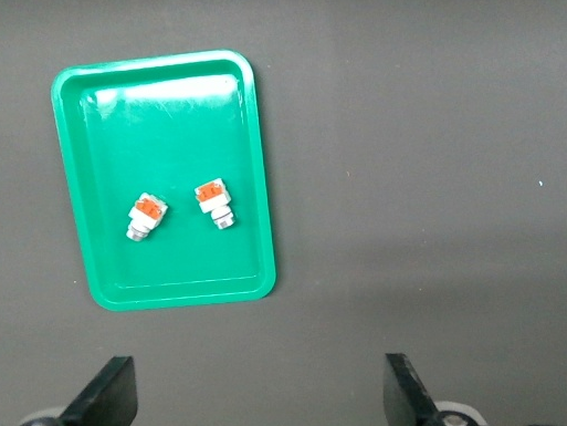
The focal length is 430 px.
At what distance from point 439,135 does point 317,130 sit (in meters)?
0.163

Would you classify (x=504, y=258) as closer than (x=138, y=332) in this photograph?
Yes

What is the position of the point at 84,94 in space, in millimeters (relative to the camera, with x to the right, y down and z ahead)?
(-269, -160, 582)

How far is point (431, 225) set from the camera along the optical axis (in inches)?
23.37

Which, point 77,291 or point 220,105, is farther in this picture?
point 77,291

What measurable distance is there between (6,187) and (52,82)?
6.52 inches

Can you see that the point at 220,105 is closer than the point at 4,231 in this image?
Yes

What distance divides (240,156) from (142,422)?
0.448 m

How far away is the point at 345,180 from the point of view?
0.588 m

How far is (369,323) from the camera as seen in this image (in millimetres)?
623

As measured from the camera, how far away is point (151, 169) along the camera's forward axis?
1.959ft

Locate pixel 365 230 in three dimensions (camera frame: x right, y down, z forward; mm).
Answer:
(115, 25, 599)

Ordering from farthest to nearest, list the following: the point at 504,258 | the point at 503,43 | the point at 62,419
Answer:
the point at 504,258 > the point at 503,43 > the point at 62,419

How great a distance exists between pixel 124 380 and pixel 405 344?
556 millimetres

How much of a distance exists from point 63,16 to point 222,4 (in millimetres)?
211

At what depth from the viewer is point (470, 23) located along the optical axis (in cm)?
54.7

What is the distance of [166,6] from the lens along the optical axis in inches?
21.99

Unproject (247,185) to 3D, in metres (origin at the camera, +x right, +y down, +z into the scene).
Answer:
(-0.050, -0.038, 0.595)

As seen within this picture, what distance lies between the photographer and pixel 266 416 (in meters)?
0.658

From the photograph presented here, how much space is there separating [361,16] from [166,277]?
446 millimetres

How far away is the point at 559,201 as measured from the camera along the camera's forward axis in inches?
22.85

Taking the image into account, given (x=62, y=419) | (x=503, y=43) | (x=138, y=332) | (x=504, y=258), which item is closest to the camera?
(x=62, y=419)

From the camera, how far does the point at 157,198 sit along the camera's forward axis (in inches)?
23.10
